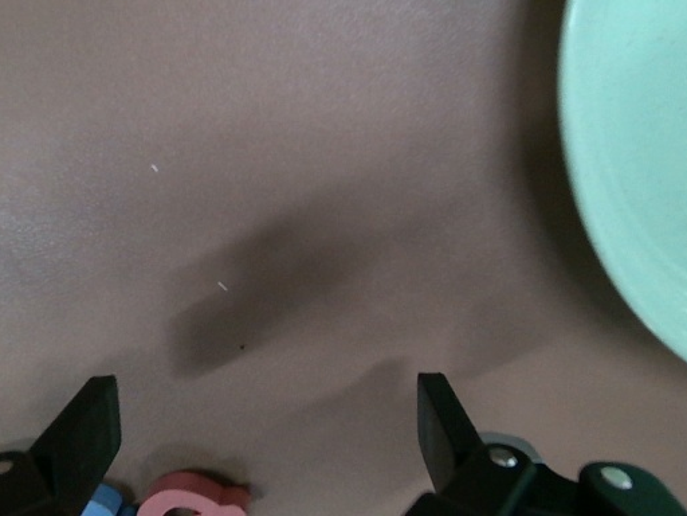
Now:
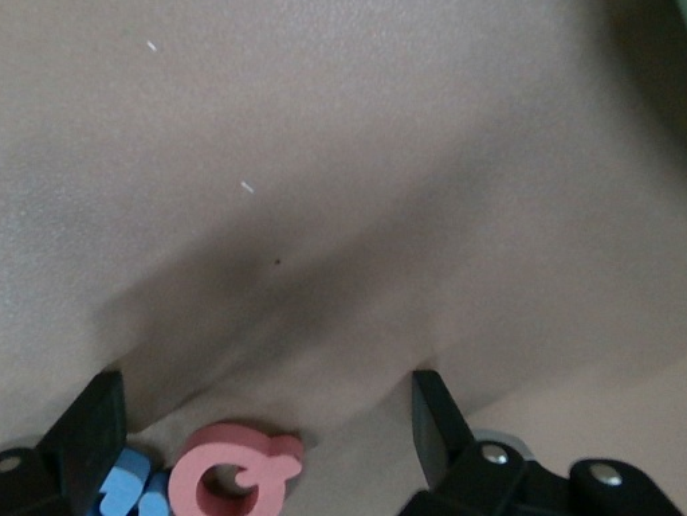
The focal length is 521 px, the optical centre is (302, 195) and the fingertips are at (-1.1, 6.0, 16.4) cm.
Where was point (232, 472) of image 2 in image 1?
[188, 513]
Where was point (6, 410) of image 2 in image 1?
out of view
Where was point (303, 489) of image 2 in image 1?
out of view
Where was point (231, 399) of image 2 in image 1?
[194, 453]
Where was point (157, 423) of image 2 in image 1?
[131, 463]
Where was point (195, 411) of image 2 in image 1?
[163, 458]
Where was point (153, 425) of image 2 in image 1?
[128, 463]
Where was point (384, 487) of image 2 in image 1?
out of view
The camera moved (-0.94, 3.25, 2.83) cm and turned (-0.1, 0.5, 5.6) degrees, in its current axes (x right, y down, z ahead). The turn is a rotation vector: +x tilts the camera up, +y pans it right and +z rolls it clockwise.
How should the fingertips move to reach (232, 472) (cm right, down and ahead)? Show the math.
In image 1: (188, 513)
Lens distortion: small
Corrected for the turn = (188, 513) rotated by (0.1, -0.5, -5.6) degrees = (215, 522)
Shift in y = 522 - 472 = 50 px
Pixels from centre = 522 - 195 = 327 px
Depth = (focal length * move down - pixels from centre * move ahead) / shift = (521 * 3.25 - 327 * 2.83) / 50 = (1693.25 - 925.41) / 50 = 767.84 / 50 = 15.4 cm
Right of the camera = (x - centre x) * depth / focal length = (232 - 302) * 15.4 / 521 = -2.1 cm
Down from the camera = (y - centre y) * depth / focal length = (472 - 195) * 15.4 / 521 = 8.2 cm
From the fingertips = (right, down, depth) - fingertips = (-2.1, 8.2, 15.4) - (-1.1, 6.0, 16.4) = (-1.0, 2.2, -1.0) cm
Between the fingers? no
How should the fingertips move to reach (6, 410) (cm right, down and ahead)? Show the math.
In image 1: out of view, so can't triangulate
Estimated depth: about 14.7 cm
Right of the camera: about -8.5 cm
Down from the camera: about 6.1 cm
From the fingertips = (right, down, depth) - fingertips = (-8.5, 6.1, 14.7) - (-1.1, 6.0, 16.4) = (-7.4, 0.1, -1.7) cm
Between the fingers? no
